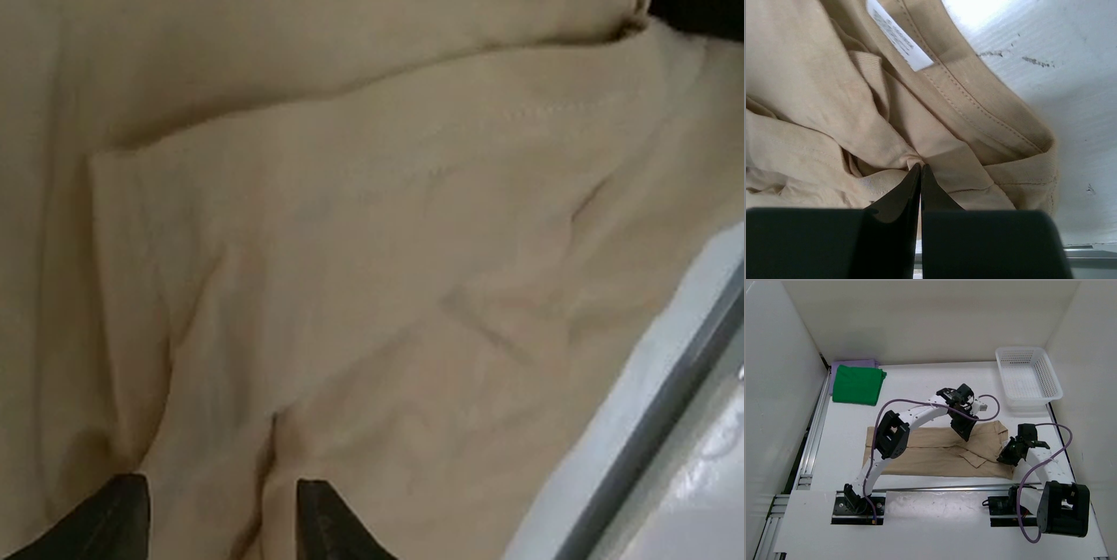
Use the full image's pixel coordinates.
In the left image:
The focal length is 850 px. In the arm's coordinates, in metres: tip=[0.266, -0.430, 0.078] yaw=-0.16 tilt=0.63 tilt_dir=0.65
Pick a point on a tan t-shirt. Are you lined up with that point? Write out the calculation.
Tan t-shirt: pixel (329, 201)
Spot straight below the gripper: (126, 392)
Offset right in the image ≈ 0.047 m
Offset up in the image ≈ 0.039 m
Image right, in the arm's axes = (cos(yaw), sin(yaw)) = (cos(-0.16), sin(-0.16)) = (0.987, -0.159)
Image up, in the arm's axes = (-sin(yaw), cos(yaw)) = (0.159, 0.987)
Move = offset right × image right + offset up × image up = 0.047 × (0.987, -0.159) + 0.039 × (0.159, 0.987) = (0.053, 0.031) m
New position = tip + move = (0.266, -0.430) + (0.053, 0.031) = (0.319, -0.399) m
Distance to move = √(0.053² + 0.031²) = 0.061 m
Lined up (within 0.02 m)? 0.061 ≥ 0.02, so no
